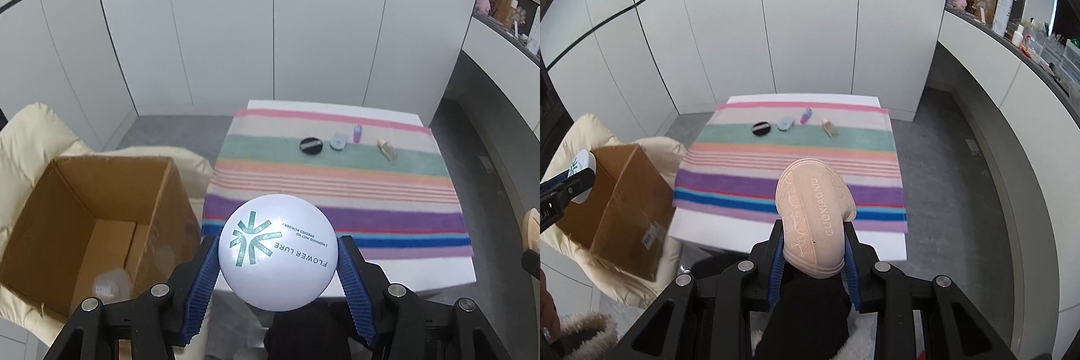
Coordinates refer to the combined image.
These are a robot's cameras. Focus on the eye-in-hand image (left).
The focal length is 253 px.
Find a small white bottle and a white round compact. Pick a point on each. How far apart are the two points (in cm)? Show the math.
Small white bottle: at (108, 284), depth: about 37.9 cm
White round compact: at (278, 249), depth: about 10.5 cm
Difference in the image plane: about 37.2 cm
Depth difference = 37.9 - 10.5 = 27.4 cm
Straight-line distance = sqrt(difference in the image plane^2 + depth difference^2) = sqrt(37.2^2 + 27.4^2) = 46.2 cm
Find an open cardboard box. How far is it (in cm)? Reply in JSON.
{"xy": [86, 229], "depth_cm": 46.8}
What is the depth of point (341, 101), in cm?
124.0
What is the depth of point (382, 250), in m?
0.442
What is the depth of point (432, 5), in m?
0.743
